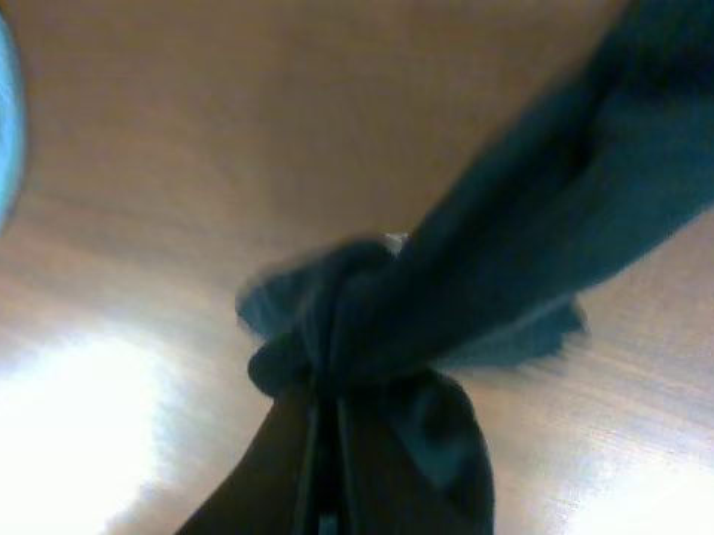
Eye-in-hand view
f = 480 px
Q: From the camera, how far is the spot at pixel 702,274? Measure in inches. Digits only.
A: 11.8
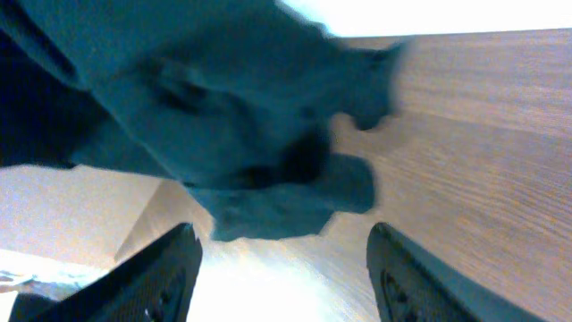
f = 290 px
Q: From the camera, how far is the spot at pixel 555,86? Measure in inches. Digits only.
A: 13.0
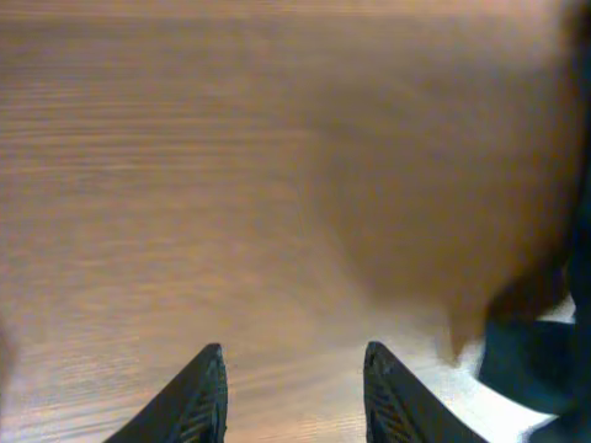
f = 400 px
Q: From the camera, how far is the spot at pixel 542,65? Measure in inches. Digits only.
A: 12.3
